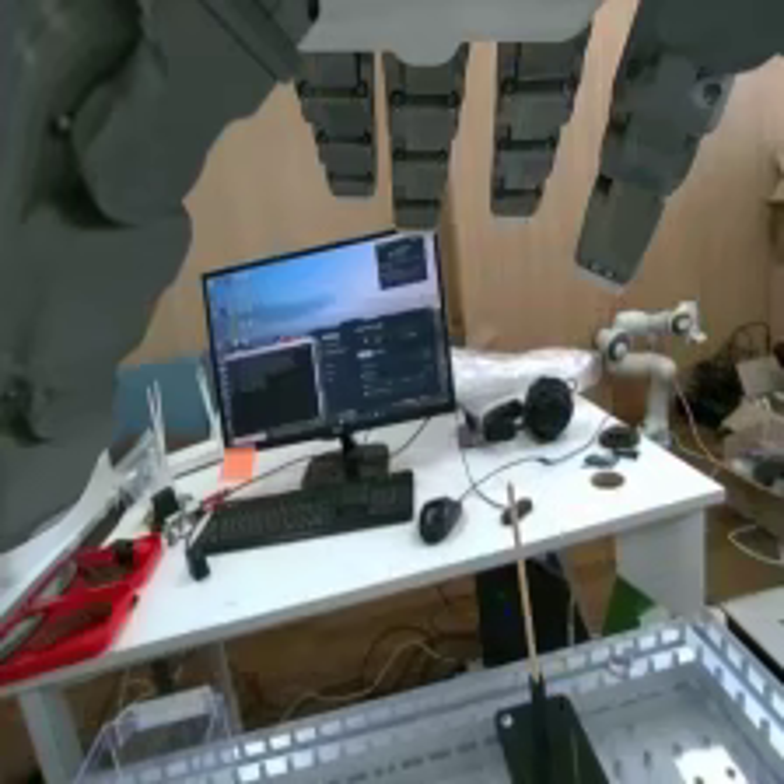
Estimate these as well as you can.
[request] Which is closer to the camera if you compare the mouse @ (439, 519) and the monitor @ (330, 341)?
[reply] The mouse
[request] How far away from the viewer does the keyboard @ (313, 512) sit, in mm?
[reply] 957 mm
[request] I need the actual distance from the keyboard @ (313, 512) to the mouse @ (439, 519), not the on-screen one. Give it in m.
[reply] 0.274 m
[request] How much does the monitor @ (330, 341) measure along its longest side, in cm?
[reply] 54.0 cm
